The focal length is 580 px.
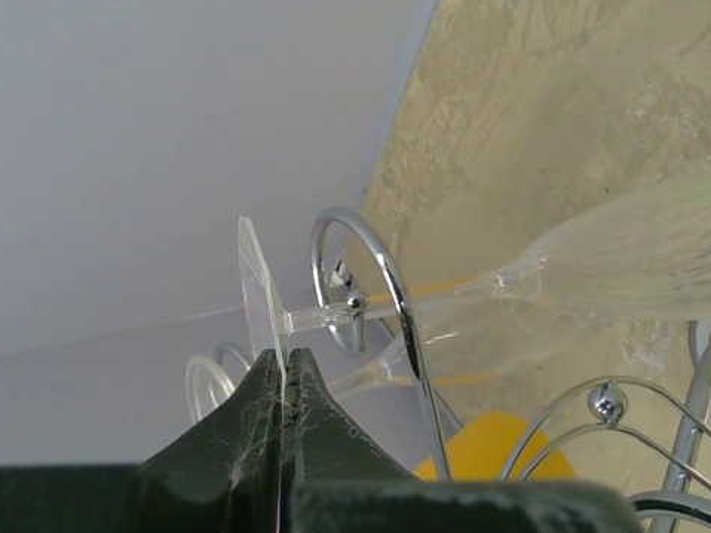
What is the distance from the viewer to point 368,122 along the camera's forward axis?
2.115 feet

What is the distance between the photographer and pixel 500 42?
1.659 ft

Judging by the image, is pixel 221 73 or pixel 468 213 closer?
pixel 221 73

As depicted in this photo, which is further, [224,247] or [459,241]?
[224,247]

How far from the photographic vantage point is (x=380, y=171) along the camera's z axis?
672 millimetres

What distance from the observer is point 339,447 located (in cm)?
8.3

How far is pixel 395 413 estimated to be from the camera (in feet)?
2.280

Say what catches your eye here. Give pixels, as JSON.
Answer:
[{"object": "empty clear wine glass", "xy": [668, 250]}, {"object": "rack", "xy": [394, 287]}]

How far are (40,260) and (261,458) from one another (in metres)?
0.550

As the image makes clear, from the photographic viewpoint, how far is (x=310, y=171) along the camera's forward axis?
2.137ft

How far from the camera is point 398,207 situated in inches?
25.90

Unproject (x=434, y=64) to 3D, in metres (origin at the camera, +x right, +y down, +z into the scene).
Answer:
(0.077, -0.199, 0.573)

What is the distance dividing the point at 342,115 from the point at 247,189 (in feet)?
0.424

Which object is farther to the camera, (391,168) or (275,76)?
(391,168)

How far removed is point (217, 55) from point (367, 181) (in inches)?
10.31

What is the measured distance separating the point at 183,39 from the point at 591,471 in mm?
506

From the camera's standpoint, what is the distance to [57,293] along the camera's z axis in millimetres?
578

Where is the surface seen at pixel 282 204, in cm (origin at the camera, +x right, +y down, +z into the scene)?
(-8.4, -7.2, 66.2)
